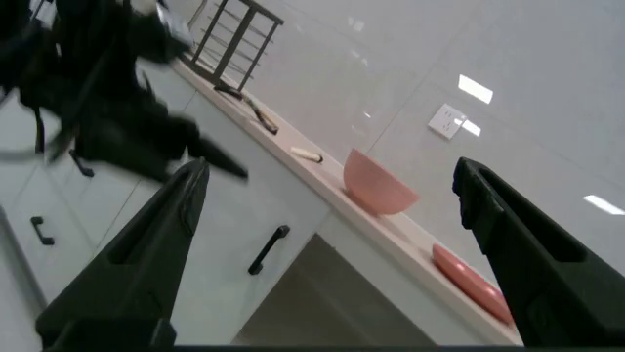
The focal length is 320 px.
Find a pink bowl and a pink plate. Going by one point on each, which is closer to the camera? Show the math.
Pink bowl: pixel (378, 192), depth ≈ 50.7 cm
Pink plate: pixel (470, 286), depth ≈ 44.2 cm
Depths: 44.2 < 50.7
Closer: pink plate
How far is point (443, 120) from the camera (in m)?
1.001
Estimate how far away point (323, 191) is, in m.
0.498
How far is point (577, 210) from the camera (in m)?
0.819
